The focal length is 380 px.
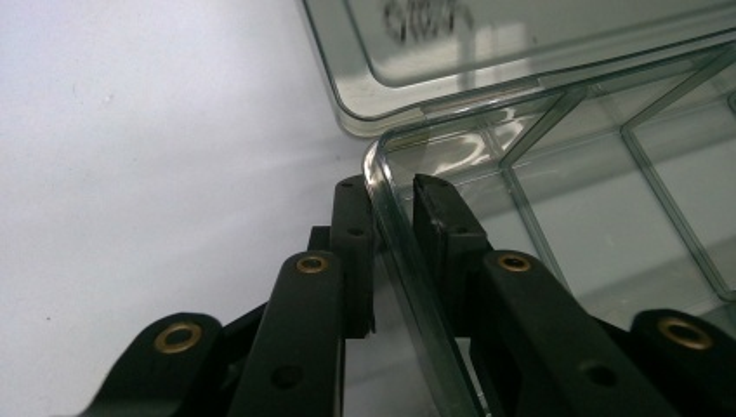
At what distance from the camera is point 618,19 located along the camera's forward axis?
15.0 centimetres

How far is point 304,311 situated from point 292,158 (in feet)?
0.22

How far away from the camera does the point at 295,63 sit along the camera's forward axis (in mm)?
130

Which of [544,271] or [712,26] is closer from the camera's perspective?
[544,271]

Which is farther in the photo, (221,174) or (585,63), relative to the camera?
(585,63)

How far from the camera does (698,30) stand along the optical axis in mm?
151

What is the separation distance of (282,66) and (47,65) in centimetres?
7.4

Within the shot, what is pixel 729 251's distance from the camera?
0.398 ft

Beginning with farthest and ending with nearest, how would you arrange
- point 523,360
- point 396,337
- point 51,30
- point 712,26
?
point 712,26, point 51,30, point 396,337, point 523,360

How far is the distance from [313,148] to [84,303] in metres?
0.08

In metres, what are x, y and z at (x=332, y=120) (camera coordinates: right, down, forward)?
(-0.011, -0.029, 0.124)

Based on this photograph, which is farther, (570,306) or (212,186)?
(212,186)

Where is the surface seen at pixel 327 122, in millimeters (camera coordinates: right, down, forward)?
(-13, -28, 124)

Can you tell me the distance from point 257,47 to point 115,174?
2.44 inches

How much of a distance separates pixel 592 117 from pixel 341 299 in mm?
114

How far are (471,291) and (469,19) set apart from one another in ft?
0.36

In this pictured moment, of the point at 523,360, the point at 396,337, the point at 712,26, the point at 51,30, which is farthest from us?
the point at 712,26

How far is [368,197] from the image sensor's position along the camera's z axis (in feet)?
0.29

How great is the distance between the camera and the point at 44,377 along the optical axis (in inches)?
3.64

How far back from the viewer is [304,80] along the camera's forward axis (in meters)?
0.13

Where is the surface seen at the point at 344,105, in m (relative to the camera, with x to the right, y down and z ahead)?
(-0.007, -0.033, 0.123)

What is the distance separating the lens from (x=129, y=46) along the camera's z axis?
125 mm

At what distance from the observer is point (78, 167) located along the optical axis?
0.11 m
